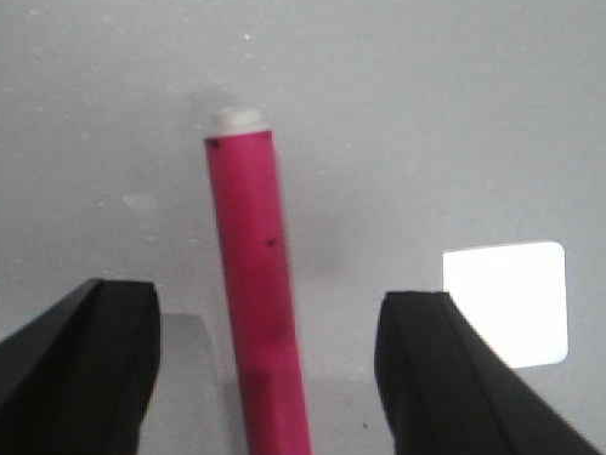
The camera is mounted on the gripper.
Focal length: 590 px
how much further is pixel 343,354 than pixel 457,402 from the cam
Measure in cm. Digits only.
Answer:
6.8
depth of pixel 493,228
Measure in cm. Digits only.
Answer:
15.1
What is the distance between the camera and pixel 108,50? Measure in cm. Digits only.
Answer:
13.7
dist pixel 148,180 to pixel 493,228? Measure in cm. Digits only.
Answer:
8.6
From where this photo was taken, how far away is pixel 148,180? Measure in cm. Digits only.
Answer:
14.2
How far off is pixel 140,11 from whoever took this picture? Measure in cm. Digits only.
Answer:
13.6
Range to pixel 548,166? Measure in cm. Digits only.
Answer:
15.0
